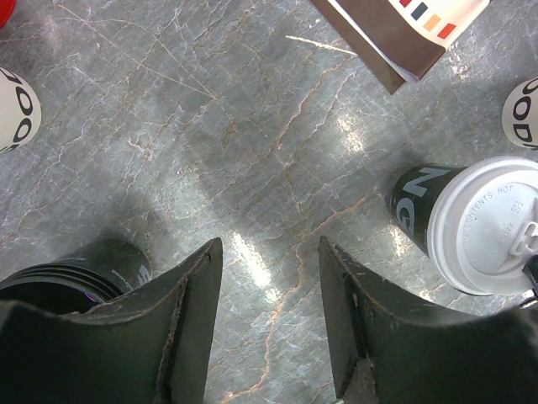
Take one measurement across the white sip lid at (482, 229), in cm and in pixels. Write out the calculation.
Physical size ≈ 8.2 cm
Edges: (482, 162), (482, 295)
Size in pixels = 295 - 162 = 133 px
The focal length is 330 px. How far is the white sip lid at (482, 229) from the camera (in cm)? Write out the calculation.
Distance from the camera = focal length × physical size / size in pixels = 330 × 8.2 / 133 = 20.3 cm
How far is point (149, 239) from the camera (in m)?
0.28
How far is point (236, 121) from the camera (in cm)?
27.0
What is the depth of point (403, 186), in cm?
26.9
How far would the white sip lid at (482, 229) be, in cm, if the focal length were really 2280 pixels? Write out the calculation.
Distance from the camera = focal length × physical size / size in pixels = 2280 × 8.2 / 133 = 140.6 cm
